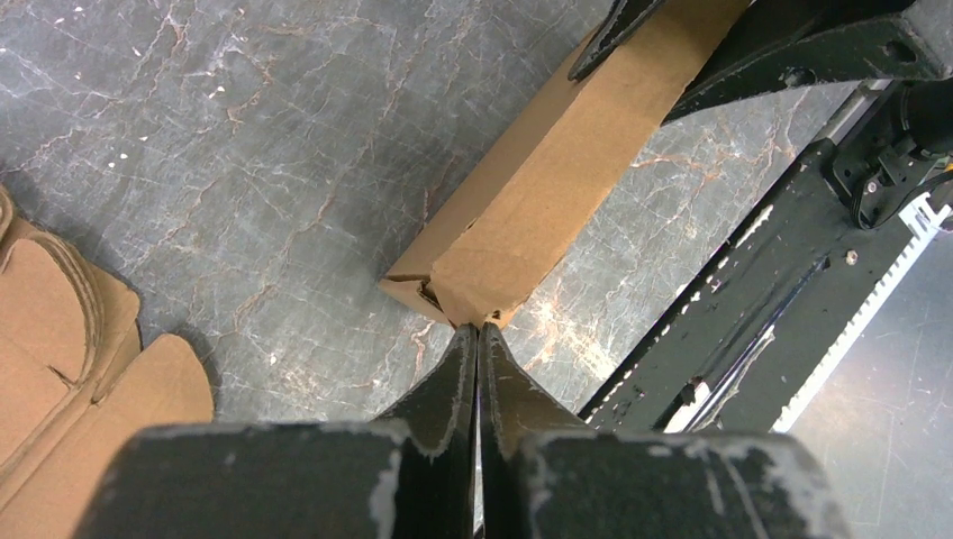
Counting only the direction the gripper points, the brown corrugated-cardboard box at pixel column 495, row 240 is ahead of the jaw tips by 2.7cm.
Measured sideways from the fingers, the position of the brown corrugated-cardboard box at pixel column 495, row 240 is 0.6cm right.
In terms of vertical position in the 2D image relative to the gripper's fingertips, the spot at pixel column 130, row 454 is further down.
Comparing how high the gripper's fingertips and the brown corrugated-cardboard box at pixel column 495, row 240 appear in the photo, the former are lower.
